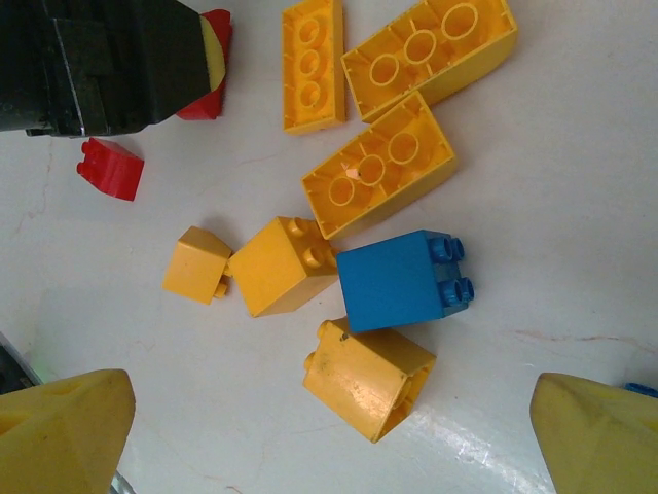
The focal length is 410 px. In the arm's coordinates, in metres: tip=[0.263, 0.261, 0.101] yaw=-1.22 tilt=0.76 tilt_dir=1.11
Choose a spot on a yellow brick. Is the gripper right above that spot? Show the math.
Yellow brick: at (368, 376)
Where the gripper would land: (447, 338)
Error right in the image ≈ -0.022 m
Error up in the image ≈ -0.012 m
Image right, in the arm's axes = (cos(yaw), sin(yaw)) = (cos(-1.22), sin(-1.22)) = (0.344, -0.939)
Image up, in the arm's axes = (-sin(yaw), cos(yaw)) = (0.939, 0.344)
Move = error right × image right + error up × image up = -0.022 × (0.344, -0.939) + (-0.012) × (0.939, 0.344) = (-0.019, 0.017) m
New position = tip + move = (0.263, 0.261) + (-0.019, 0.017) = (0.244, 0.278) m
Distance to move = √((-0.019)² + 0.017²) = 0.025 m
Lined up (within 0.02 m)? 0.025 ≥ 0.02, so no
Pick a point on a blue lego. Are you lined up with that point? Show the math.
Blue lego: at (403, 280)
Where the gripper would land: (447, 338)
Error right in the image ≈ -0.007 m
Error up in the image ≈ 0.024 m
Image right, in the arm's axes = (cos(yaw), sin(yaw)) = (cos(-1.22), sin(-1.22)) = (0.344, -0.939)
Image up, in the arm's axes = (-sin(yaw), cos(yaw)) = (0.939, 0.344)
Move = error right × image right + error up × image up = -0.007 × (0.344, -0.939) + 0.024 × (0.939, 0.344) = (0.020, 0.015) m
New position = tip + move = (0.263, 0.261) + (0.020, 0.015) = (0.283, 0.276) m
Distance to move = √(0.020² + 0.015²) = 0.025 m
Lined up (within 0.02 m)? 0.025 ≥ 0.02, so no
